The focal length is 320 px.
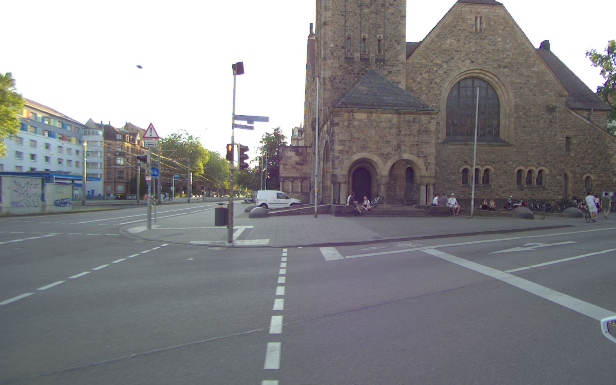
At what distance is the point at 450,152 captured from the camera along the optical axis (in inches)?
1134

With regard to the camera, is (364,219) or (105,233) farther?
(364,219)

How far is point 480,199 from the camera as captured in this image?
85.7 ft

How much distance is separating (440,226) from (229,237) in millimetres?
9041

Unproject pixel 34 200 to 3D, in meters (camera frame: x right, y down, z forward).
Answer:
(-16.78, 0.30, 19.19)

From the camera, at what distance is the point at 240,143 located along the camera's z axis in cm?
1048

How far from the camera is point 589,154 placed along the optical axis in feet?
103

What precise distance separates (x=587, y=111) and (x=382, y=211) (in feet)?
103

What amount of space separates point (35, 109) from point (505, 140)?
87343 millimetres

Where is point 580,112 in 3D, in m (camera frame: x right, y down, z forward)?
(29.53, -8.69, 34.48)

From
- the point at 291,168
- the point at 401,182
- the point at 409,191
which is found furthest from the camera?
the point at 291,168

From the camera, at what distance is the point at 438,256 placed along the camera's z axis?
7.74 m

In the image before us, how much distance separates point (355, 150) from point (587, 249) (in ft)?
44.8

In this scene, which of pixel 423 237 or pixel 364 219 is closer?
pixel 423 237

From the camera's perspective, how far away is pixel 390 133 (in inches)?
828

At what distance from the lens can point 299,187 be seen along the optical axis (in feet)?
119

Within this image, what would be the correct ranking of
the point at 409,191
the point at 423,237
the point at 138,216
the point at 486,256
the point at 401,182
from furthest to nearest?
the point at 409,191, the point at 401,182, the point at 138,216, the point at 423,237, the point at 486,256

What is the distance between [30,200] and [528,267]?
24.7 meters

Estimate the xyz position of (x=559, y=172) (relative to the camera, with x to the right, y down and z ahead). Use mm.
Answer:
(23475, -1989, 29796)

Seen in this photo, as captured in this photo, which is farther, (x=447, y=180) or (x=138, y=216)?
(x=447, y=180)

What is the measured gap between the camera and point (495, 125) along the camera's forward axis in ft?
98.1

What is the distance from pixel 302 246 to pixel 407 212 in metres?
12.0

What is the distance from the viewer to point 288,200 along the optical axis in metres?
28.5
